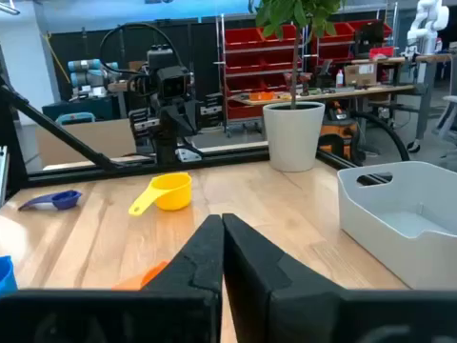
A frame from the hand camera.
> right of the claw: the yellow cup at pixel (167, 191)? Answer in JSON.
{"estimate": false}
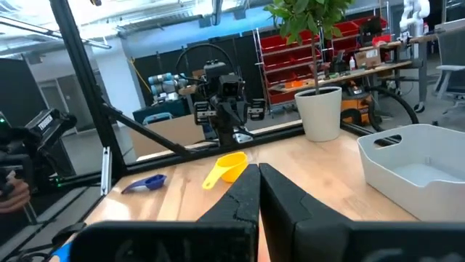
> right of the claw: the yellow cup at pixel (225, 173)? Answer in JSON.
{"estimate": false}
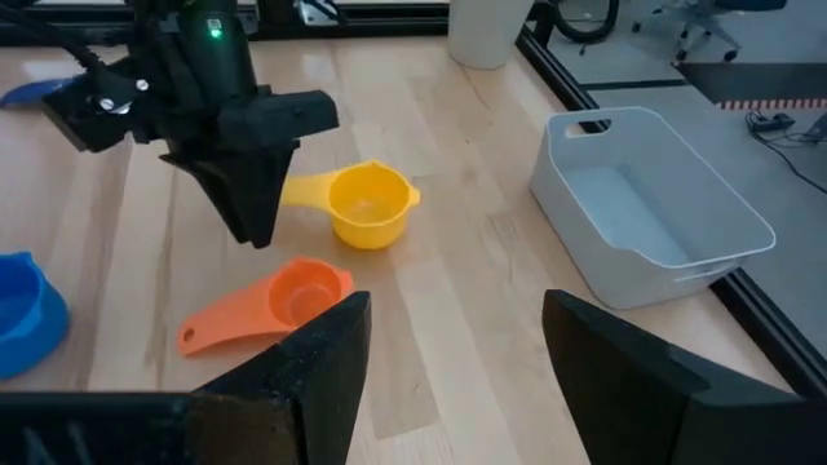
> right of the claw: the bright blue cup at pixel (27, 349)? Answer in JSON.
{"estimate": false}
